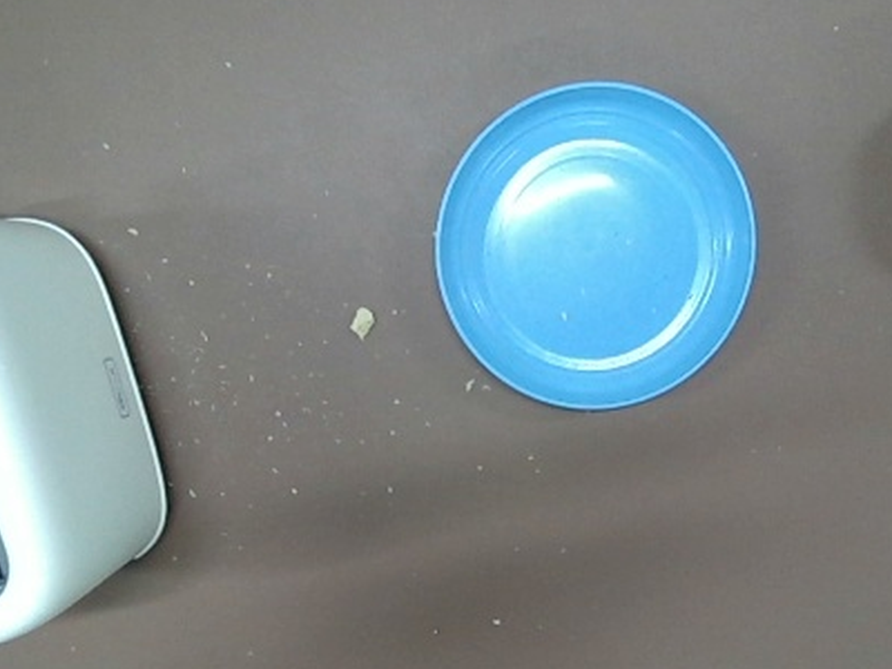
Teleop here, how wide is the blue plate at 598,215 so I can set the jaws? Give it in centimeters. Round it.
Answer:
About 20 cm, judging by the image.
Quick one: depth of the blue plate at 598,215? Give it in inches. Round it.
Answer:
It's about 22 in away.
